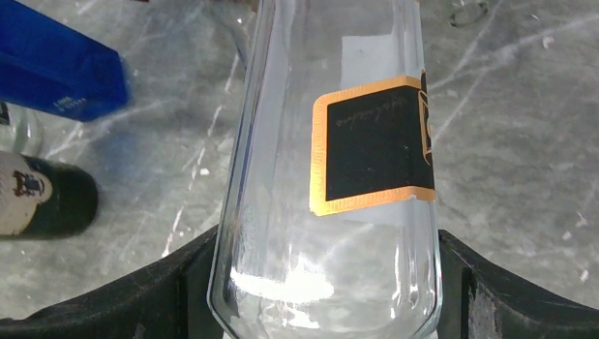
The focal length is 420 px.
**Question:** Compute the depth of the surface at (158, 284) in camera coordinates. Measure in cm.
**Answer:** It's about 9.5cm away.

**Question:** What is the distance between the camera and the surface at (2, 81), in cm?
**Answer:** I'd say 34.7cm.

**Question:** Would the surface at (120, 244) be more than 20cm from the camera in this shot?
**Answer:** Yes

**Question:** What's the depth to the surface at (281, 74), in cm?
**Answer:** The depth is 14.3cm.

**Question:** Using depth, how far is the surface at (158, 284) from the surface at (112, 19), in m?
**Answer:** The distance is about 0.435m.

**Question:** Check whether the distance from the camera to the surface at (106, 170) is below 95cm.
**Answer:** Yes

